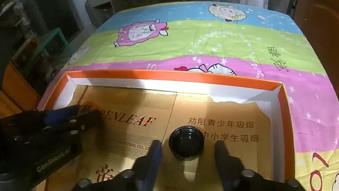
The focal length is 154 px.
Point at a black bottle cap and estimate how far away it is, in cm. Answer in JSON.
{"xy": [185, 141], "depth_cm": 12.9}
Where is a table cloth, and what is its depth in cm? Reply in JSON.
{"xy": [217, 38], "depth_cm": 23.9}
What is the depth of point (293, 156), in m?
0.095
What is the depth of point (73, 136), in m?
0.089
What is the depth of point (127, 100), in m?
0.176
